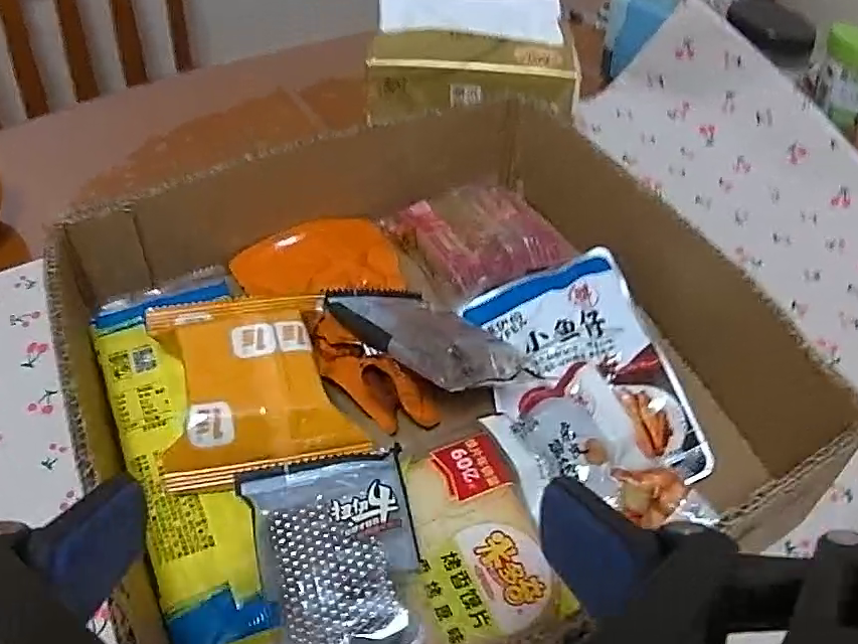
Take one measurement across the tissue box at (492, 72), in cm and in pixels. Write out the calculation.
Real size ≈ 13.1 cm
Endpoints: (366, 77), (579, 70)
Size in the image = √((579 − 366)² + (77 − 70)²) = 213 px
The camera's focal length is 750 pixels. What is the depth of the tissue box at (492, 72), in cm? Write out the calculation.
Depth = focal length × real size ÷ size in the image = 750 × 13.1 ÷ 213 = 46.1 cm
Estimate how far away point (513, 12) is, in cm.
48.3
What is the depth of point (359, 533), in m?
0.23
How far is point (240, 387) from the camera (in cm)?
26.0
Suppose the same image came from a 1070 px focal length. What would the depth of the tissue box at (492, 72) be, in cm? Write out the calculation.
Depth = focal length × real size ÷ size in the image = 1070 × 13.1 ÷ 213 = 65.8 cm
